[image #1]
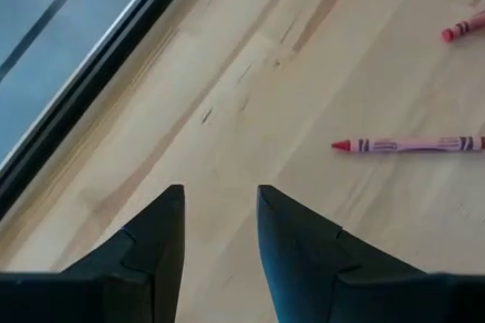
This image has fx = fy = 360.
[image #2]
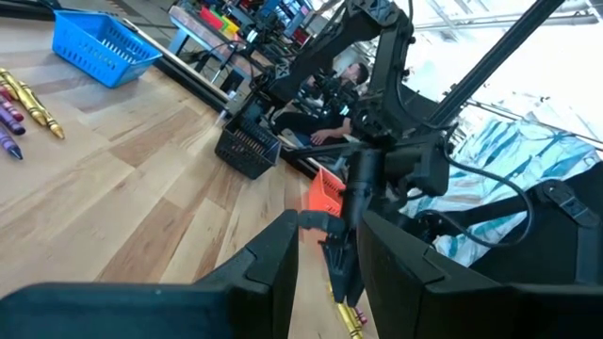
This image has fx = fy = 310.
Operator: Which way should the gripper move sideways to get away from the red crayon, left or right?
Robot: Right.
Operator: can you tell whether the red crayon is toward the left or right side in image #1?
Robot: Right.
